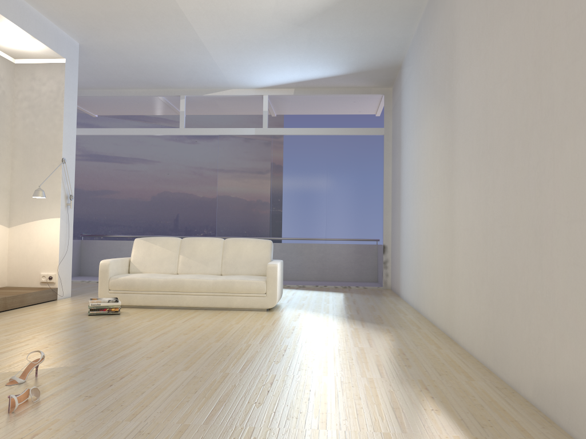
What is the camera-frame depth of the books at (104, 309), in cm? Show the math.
Edge pixels: (88, 310), (120, 310)
Physical span parallel to the image plane: about 34.9 cm
Span in the image = 120 - 88 = 32 px
Focal length: about 510 px
Distance = focal length * physical span / span in the image = 510 * 34.9 / 32 = 556.2 cm
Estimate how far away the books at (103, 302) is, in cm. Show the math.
Edge pixels: (89, 302), (121, 302)
Physical span parallel to the image plane: about 35.3 cm
Span in the image = 121 - 89 = 32 px
Distance = focal length * physical span / span in the image = 510 * 35.3 / 32 = 562.6 cm
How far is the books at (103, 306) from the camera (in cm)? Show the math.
Edge pixels: (88, 306), (120, 306)
Physical span parallel to the image plane: about 35.2 cm
Span in the image = 120 - 88 = 32 px
Distance = focal length * physical span / span in the image = 510 * 35.2 / 32 = 561.0 cm
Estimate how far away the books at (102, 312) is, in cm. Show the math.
Edge pixels: (88, 312), (120, 311)
Physical span parallel to the image plane: about 35.3 cm
Span in the image = sqrt((120 - 88)^2 + (312 - 311)^2) = 32 px
Distance = focal length * physical span / span in the image = 510 * 35.3 / 32 = 562.6 cm
